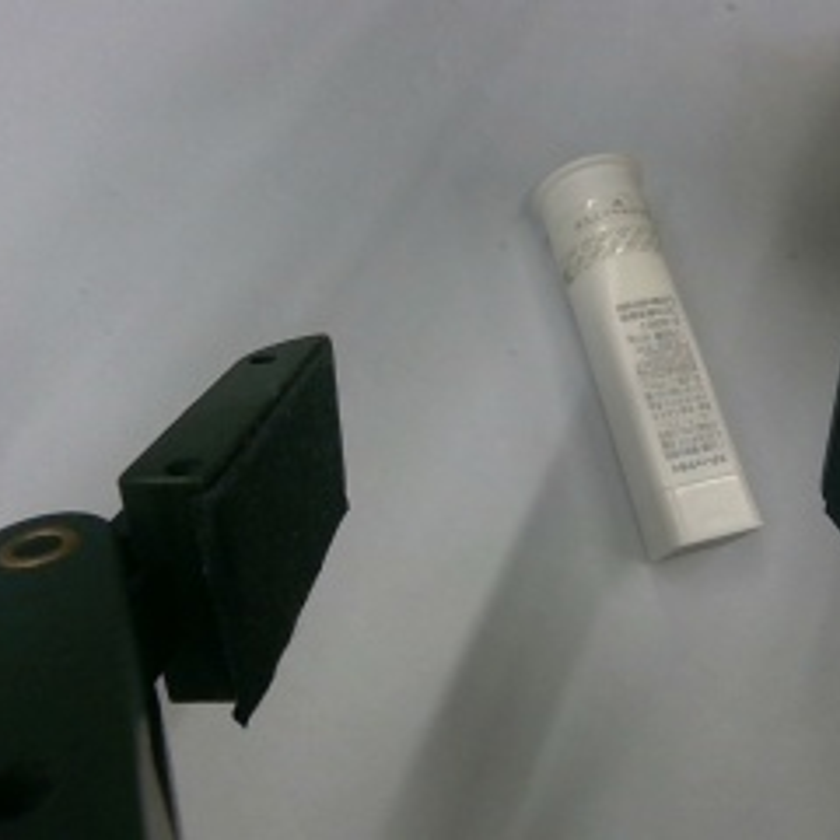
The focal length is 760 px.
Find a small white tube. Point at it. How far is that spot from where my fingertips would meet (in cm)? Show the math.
Where the fingertips would meet: at (601, 463), depth: about 11.2 cm
Small white tube: at (649, 376), depth: about 15.3 cm
Forward = object depth - fingertip depth = 15.3 - 11.2 = 4.1 cm
Right of the fingertips: about 1.4 cm
Down from the fingertips: about -1.5 cm
Total distance = sqrt(forward^2 + right^2 + down^2) = sqrt(4.1^2 + 1.4^2 + (-1.5)^2) = 4.6 cm
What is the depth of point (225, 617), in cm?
7.4
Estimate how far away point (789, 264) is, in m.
0.195
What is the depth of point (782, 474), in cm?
17.2
